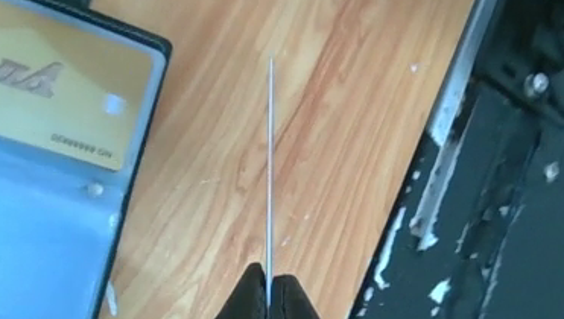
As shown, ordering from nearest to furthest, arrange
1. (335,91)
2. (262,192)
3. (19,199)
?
1. (19,199)
2. (262,192)
3. (335,91)

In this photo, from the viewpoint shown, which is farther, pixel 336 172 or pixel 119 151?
pixel 336 172

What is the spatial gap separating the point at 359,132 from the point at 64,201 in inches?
5.96

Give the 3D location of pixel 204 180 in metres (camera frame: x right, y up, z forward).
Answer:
(-0.035, -0.010, 0.299)

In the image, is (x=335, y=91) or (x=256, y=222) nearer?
(x=256, y=222)

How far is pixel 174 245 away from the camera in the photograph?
28.5 centimetres

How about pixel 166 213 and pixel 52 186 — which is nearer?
pixel 52 186

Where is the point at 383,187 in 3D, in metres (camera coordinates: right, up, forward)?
(0.052, -0.015, 0.336)

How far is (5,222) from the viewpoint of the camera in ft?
0.829

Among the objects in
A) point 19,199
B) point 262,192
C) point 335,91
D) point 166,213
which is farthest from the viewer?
point 335,91

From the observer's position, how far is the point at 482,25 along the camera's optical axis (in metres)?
0.398

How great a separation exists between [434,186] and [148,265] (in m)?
0.158

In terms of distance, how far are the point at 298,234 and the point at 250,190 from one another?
3.1 centimetres

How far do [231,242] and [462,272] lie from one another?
0.128 m

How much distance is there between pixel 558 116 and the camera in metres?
0.392

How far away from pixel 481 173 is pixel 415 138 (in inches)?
1.75

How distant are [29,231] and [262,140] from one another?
0.377 ft

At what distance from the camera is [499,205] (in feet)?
1.183

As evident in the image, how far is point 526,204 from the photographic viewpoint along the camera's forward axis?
367 mm

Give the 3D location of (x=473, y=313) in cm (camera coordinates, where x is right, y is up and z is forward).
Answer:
(9.9, -8.0, 33.5)

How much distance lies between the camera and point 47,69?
10.63 inches

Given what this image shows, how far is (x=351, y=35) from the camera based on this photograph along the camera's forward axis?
1.167 feet

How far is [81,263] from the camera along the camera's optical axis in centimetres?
26.0
